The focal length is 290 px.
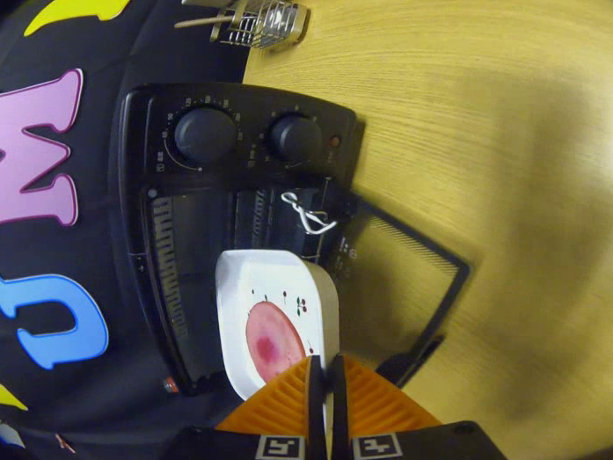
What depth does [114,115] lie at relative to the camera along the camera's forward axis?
1.426ft

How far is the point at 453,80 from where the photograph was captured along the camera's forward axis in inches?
6.62

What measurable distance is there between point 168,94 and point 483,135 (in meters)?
0.204

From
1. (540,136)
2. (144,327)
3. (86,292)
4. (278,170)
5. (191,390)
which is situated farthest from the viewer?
(144,327)

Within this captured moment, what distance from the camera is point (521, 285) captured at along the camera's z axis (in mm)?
160

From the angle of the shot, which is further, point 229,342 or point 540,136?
point 229,342

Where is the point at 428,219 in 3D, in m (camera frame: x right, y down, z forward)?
(0.096, -0.010, 0.213)

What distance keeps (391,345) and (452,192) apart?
185mm

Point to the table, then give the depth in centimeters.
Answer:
[507, 134], 15.0 centimeters

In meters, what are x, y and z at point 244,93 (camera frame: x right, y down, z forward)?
(-0.041, -0.099, 0.161)

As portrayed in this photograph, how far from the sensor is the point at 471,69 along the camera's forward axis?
0.503ft

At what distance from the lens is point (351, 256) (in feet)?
0.925

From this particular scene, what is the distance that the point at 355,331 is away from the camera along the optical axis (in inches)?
11.84

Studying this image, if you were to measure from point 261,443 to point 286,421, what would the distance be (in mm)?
23

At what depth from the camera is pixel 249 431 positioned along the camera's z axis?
7.2cm

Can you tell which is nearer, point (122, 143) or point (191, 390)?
point (122, 143)

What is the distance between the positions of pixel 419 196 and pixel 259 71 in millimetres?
339

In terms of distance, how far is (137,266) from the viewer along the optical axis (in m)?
0.171
